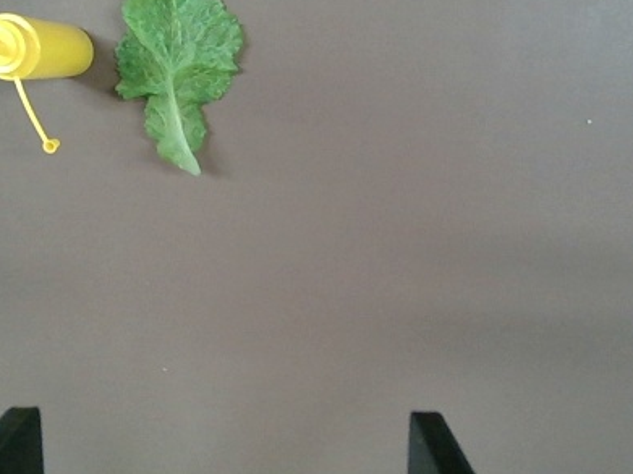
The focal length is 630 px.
- In the end effector frame, what up/down move lines me up with the lettuce leaf?
a) down: 13.0 centimeters
b) up: 13.0 centimeters
- b)
- Forward gap along the gripper's pointing direction between gripper tips and the lettuce leaf?
a) 42.5 centimeters
b) 21.2 centimeters
- a)
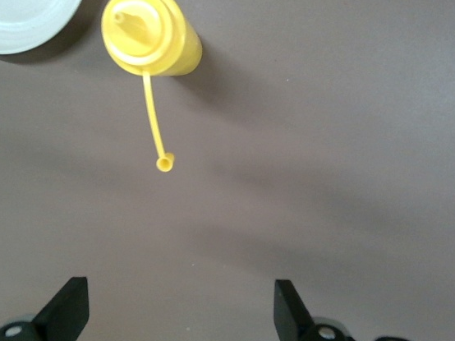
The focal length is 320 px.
- In the end effector frame, what up/down move lines me up with the yellow bottle at (151,31)?
a) down: 13.2 centimeters
b) up: 13.2 centimeters
- b)
- Forward gap along the gripper's pointing direction between gripper tips and the yellow bottle at (151,31)?
a) 1.8 centimeters
b) 3.5 centimeters
c) 6.7 centimeters
d) 13.1 centimeters
- a)
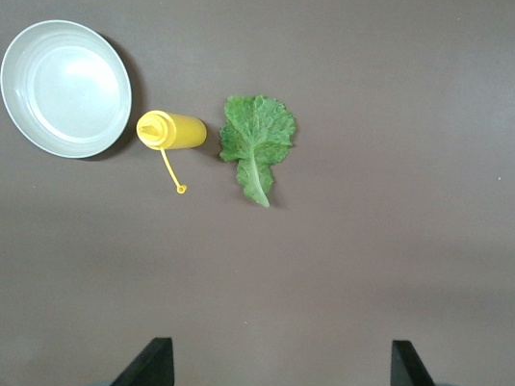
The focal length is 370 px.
- In the end effector frame, what up/down move lines me up with the green lettuce leaf?
a) down: 12.4 centimeters
b) up: 12.4 centimeters
- b)
- Forward gap along the gripper's pointing direction between gripper tips and the yellow squeeze bottle?
a) 31.4 centimeters
b) 63.1 centimeters
- a)
